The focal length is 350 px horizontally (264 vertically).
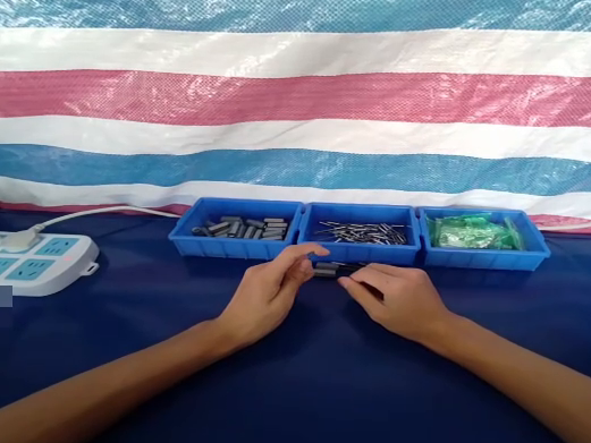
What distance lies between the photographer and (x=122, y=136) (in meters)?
0.43

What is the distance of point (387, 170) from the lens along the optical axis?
16.71 inches

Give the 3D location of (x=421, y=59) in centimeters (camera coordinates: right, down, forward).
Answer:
(12.0, -20.6, 29.8)

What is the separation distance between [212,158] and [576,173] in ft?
1.50

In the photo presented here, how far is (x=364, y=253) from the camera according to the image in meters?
0.44

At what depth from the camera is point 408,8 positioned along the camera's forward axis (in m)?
0.25

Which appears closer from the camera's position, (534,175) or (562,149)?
(562,149)

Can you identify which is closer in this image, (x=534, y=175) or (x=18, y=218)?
(x=534, y=175)

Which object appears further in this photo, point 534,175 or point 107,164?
point 107,164

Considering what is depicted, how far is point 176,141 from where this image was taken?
0.42 m

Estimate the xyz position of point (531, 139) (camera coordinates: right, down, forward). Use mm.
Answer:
(270, -120, 357)

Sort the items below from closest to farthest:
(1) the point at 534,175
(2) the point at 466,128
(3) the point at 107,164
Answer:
(2) the point at 466,128 → (1) the point at 534,175 → (3) the point at 107,164

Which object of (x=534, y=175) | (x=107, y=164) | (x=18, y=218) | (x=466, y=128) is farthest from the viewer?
(x=18, y=218)

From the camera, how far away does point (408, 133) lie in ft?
1.24

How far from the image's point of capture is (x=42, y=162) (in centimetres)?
52.9

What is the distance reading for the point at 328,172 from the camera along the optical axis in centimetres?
44.8

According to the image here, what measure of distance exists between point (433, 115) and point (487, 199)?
0.19m

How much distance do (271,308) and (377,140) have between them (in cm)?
25.7

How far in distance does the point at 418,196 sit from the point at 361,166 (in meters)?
0.10

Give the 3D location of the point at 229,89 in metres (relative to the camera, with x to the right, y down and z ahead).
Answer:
(-0.068, -0.176, 0.347)

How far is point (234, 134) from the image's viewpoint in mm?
416

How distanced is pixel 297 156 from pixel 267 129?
0.06 m

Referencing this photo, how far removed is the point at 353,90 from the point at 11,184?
0.53 m
